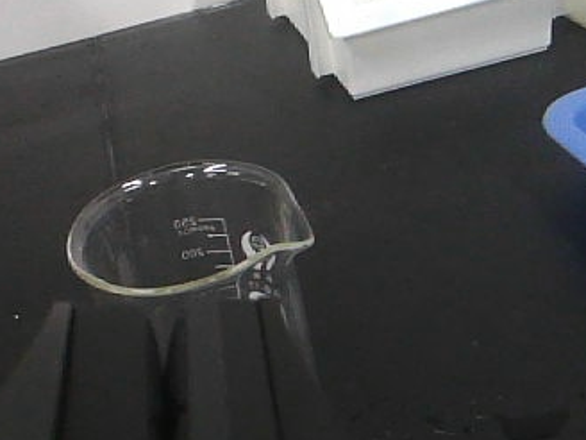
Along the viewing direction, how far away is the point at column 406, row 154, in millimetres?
506 millimetres from the camera.
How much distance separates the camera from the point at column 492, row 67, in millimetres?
About 580 millimetres.
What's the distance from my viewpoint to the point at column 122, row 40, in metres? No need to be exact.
Approximately 0.75 metres.
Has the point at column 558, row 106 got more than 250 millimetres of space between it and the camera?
yes
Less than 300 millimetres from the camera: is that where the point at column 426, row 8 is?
no
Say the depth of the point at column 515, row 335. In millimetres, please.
The camera is 377 millimetres from the point at column 515, row 335.
